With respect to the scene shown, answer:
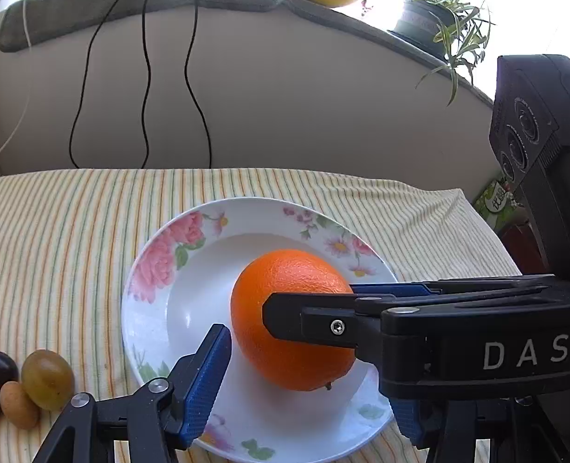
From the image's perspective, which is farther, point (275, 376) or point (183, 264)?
point (183, 264)

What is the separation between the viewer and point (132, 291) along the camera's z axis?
136mm

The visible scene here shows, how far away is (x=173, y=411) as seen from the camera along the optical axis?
0.07 metres

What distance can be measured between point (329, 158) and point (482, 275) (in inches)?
13.30

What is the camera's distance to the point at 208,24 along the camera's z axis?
292 mm

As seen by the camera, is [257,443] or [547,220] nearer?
[547,220]

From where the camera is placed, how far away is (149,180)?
24.4cm

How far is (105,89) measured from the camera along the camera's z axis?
0.30 m

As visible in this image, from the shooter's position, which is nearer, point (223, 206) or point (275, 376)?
point (275, 376)

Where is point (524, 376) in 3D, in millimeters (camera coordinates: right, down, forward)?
(46, 27, 35)

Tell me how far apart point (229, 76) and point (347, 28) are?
188 millimetres

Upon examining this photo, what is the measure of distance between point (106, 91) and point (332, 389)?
0.42 m

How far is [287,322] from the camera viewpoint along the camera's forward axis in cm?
9.9

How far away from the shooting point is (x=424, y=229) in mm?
317

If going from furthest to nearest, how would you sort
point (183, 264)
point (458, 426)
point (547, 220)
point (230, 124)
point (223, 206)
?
point (230, 124) → point (223, 206) → point (183, 264) → point (547, 220) → point (458, 426)

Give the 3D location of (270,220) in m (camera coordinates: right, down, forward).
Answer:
(-0.011, -0.008, 0.214)

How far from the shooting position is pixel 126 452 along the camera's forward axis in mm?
98

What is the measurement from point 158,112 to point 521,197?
0.42m

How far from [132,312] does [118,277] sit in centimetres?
5.6

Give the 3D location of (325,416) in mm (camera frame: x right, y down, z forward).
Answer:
(20, 98, 128)

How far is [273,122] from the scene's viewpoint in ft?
1.44

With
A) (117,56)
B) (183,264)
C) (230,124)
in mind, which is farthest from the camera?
(230,124)

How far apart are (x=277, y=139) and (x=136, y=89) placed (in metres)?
0.24
